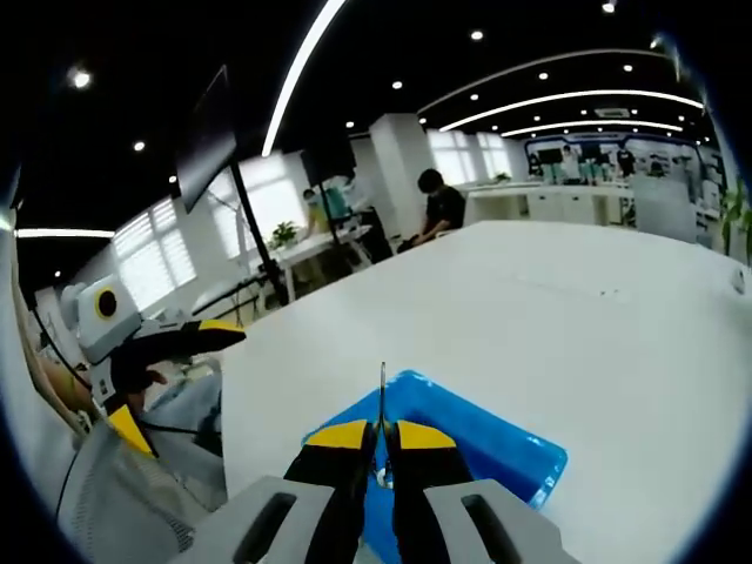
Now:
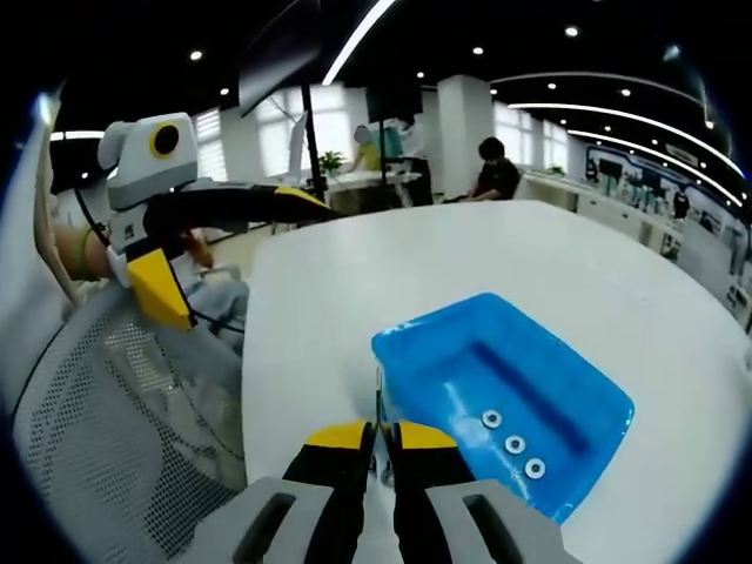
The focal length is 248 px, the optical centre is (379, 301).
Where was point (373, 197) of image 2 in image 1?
[332, 258]
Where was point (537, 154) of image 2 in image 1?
[479, 168]
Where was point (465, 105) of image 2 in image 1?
[399, 142]
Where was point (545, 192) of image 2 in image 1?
[495, 203]
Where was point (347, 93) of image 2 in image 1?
[286, 160]
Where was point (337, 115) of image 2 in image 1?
[283, 184]
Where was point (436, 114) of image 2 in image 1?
[374, 159]
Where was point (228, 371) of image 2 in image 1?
[214, 472]
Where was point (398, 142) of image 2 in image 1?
[342, 200]
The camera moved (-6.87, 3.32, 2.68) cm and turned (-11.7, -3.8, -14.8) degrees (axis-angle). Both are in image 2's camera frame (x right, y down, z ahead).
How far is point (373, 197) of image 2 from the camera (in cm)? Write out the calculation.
Same point in image 1: (332, 258)
Lens distortion: small
With the camera's turn undone = (332, 258) rotated by (11.7, 3.8, 14.8) degrees = (366, 195)
Disparity in x = 366 - 373 = -7 px, too small to triangulate
Estimated depth: about 254.1 cm
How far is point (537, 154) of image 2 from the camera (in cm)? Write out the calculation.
Same point in image 1: (479, 168)
Lens distortion: too large to triangulate
Estimated depth: about 417.1 cm
